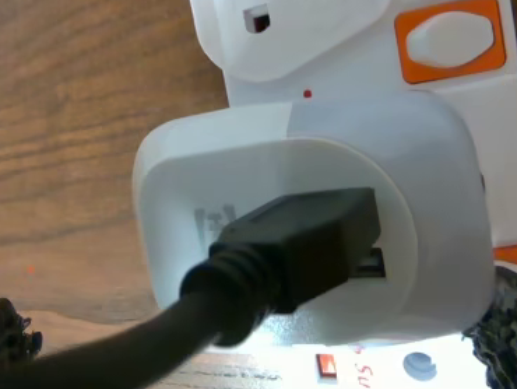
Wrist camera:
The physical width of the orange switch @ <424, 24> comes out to 0.8 in.
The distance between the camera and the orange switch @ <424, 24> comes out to 3.7 in.
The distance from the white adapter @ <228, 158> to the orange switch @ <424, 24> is 2.0 in.
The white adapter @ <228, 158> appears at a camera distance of 3.2 in.
